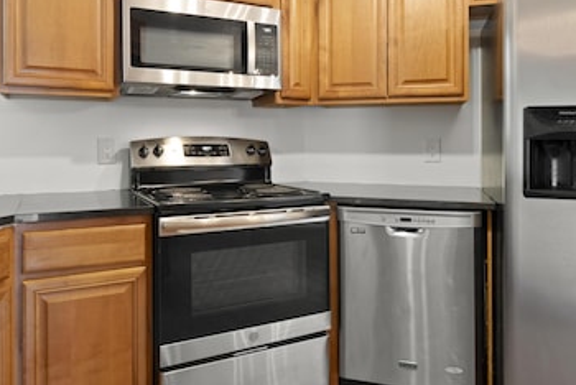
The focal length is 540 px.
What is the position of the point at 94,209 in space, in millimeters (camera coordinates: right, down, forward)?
(-714, 61, 2018)

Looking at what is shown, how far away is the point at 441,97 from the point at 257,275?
1.24m

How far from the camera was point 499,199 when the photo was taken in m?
2.33

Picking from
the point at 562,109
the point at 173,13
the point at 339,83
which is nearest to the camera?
the point at 562,109

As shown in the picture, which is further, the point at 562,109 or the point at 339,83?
the point at 339,83

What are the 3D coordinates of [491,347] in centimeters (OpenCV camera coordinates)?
(86, 65, 235)

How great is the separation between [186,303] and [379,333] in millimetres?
898

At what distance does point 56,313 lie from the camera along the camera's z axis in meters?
1.99

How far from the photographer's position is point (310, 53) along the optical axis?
9.24ft

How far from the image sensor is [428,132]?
9.81 ft

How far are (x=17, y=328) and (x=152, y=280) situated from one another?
19.0 inches

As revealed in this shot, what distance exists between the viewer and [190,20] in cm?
242

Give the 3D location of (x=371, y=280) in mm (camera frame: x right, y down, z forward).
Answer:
(374, 392, 2486)

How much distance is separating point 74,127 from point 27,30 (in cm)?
54

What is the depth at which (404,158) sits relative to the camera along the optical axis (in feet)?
10.0

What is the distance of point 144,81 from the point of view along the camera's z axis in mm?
2307

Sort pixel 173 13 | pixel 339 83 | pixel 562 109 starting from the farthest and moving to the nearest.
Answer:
pixel 339 83 → pixel 173 13 → pixel 562 109

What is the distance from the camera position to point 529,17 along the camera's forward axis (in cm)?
196

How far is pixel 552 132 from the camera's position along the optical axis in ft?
6.43

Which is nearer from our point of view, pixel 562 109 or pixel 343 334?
pixel 562 109

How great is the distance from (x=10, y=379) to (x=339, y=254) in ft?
4.58

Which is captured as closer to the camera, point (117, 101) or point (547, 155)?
point (547, 155)

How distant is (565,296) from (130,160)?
1.97 m
